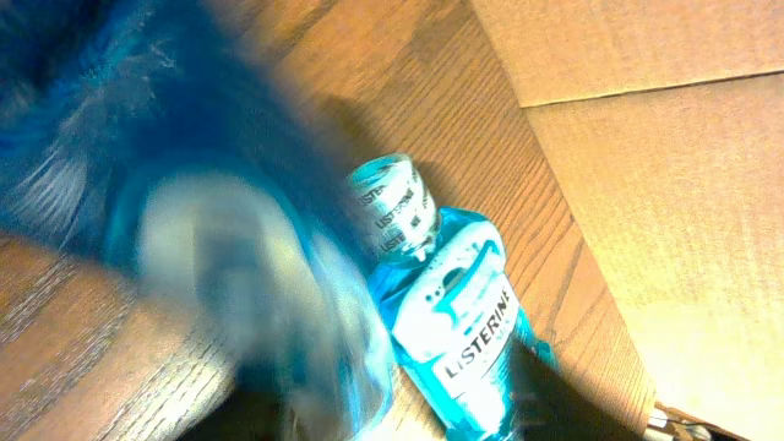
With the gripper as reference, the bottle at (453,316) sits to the right.
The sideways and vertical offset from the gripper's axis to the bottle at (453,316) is 3 cm to the right and 3 cm down.
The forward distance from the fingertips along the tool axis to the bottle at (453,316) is 6 cm.
